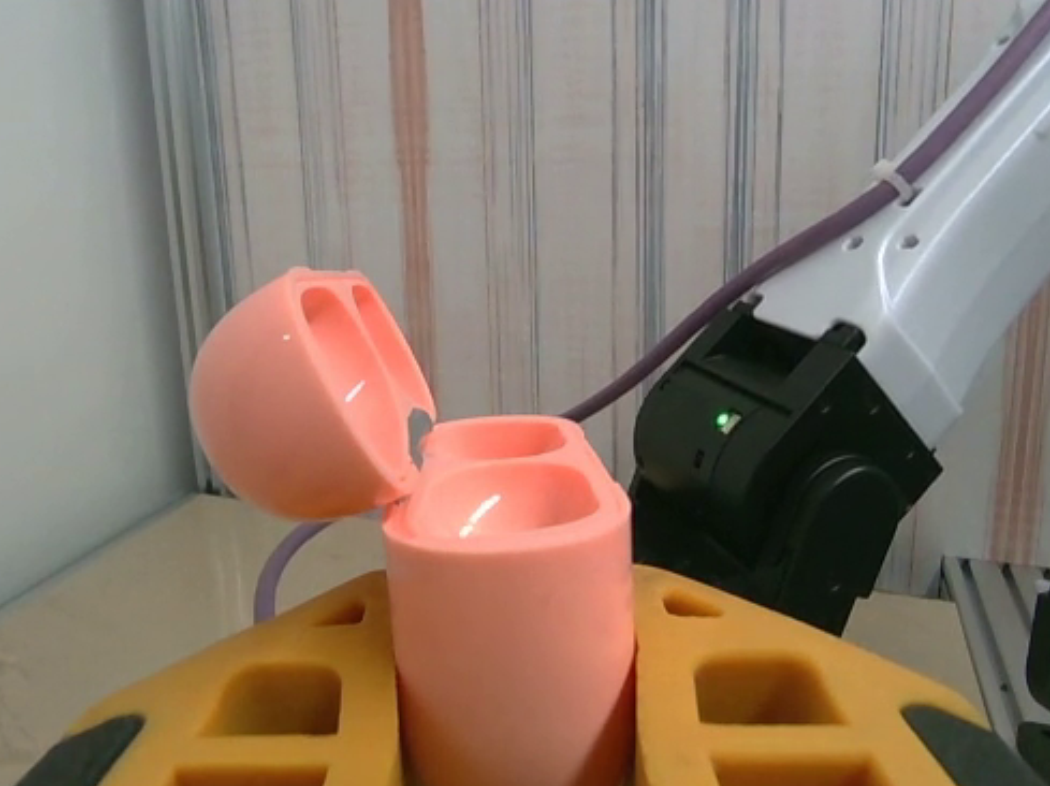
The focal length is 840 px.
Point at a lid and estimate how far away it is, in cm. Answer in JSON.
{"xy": [301, 398], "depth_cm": 7.1}
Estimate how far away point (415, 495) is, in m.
0.073
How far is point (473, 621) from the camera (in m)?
0.064
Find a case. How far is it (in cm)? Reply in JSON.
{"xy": [512, 634], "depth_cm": 6.3}
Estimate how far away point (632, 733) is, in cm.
7.4
